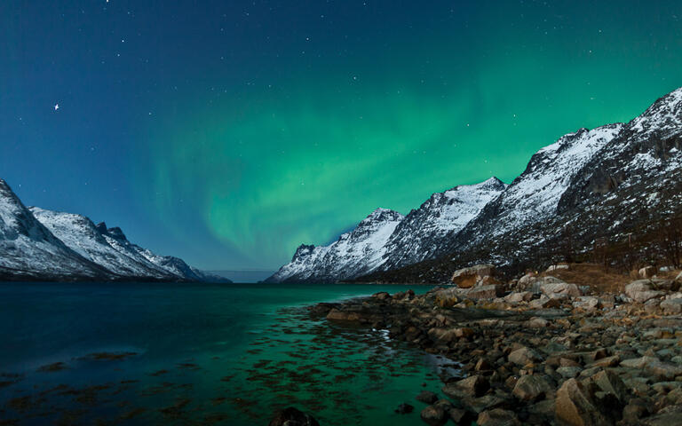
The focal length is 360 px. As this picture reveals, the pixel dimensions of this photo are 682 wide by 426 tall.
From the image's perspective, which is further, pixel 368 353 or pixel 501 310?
pixel 501 310

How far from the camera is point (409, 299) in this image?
206 feet

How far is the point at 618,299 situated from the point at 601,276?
1914 cm

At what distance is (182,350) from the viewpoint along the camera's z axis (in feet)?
82.2

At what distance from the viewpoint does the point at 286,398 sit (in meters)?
14.2

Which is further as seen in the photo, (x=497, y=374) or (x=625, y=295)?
(x=625, y=295)

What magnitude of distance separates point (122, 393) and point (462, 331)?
1994 cm

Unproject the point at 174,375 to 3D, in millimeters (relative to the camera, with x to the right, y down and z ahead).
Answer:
(-8267, 8091, 17922)

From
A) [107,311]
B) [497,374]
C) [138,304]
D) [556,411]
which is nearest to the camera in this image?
[556,411]

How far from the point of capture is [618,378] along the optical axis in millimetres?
11930

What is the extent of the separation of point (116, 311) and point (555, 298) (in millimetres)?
61213

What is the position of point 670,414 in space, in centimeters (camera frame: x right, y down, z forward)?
(887, 542, 973)

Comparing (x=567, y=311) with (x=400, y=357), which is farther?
(x=567, y=311)

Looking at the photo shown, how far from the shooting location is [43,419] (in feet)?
39.3

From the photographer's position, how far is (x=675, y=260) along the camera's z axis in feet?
200

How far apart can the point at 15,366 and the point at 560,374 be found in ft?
90.4

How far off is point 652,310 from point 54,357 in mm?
41059

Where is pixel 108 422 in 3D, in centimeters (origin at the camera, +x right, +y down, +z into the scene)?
(-758, 683, 1179)

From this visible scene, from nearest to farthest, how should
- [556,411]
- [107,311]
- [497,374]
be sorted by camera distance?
1. [556,411]
2. [497,374]
3. [107,311]

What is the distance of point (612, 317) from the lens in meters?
26.5

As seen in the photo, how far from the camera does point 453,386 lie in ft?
48.3

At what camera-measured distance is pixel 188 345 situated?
26812mm

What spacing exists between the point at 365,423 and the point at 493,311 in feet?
107
